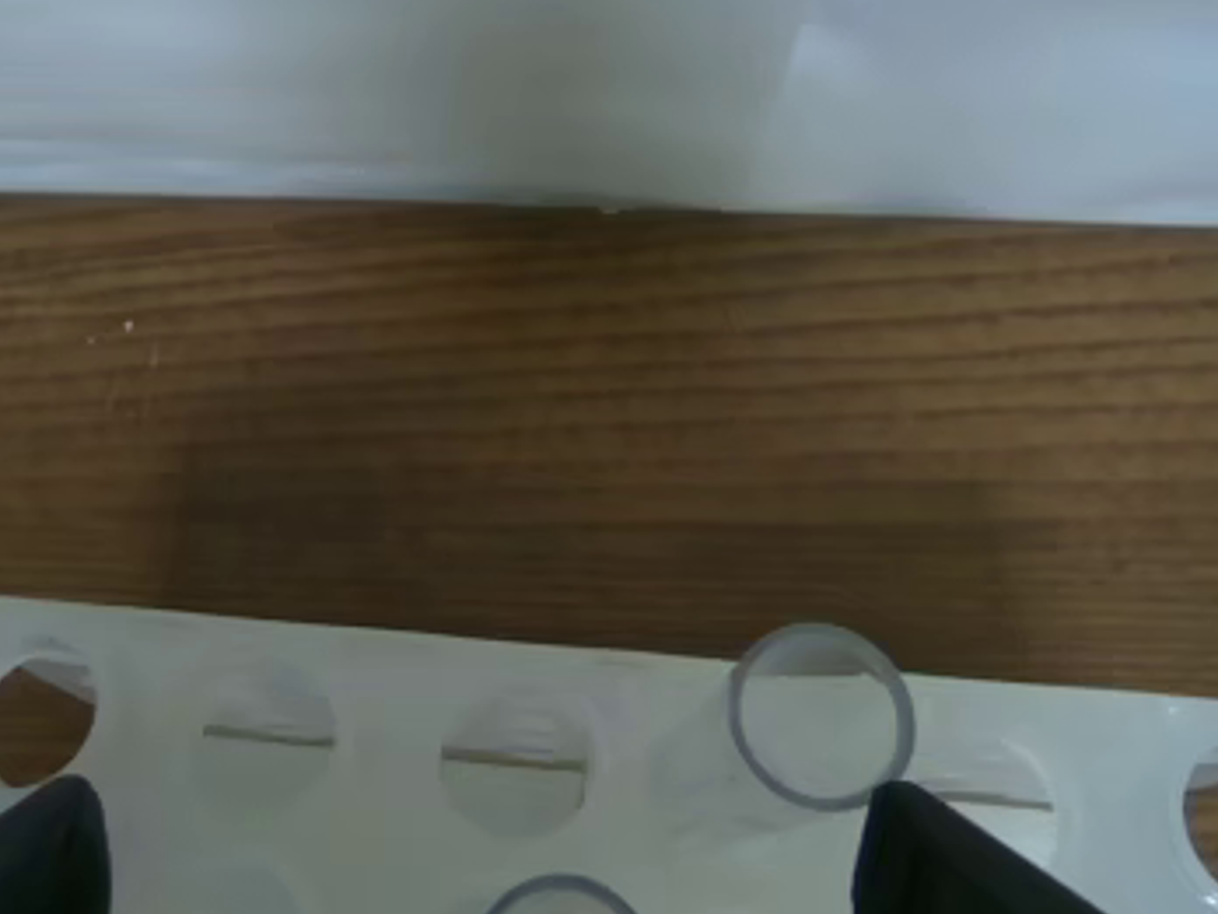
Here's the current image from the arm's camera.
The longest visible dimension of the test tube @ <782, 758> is 3.1 centimetres.
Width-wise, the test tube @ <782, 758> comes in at 2.0 centimetres.
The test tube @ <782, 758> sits 14.0 centimetres from the camera.
